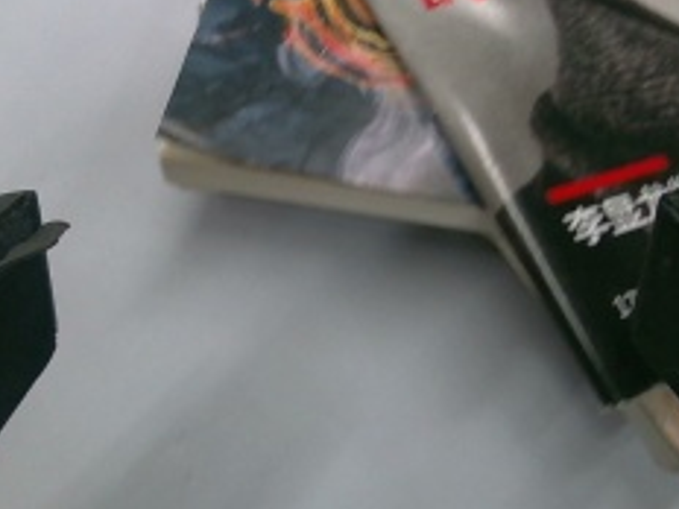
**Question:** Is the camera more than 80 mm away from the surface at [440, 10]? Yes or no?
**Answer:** Yes.

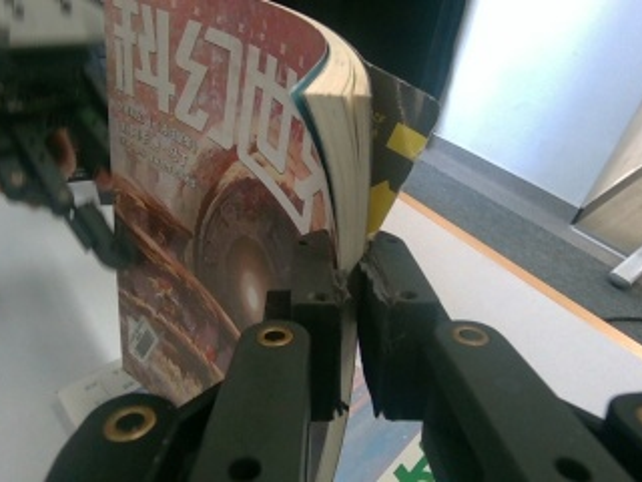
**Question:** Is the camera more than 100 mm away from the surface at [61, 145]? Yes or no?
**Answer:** Yes.

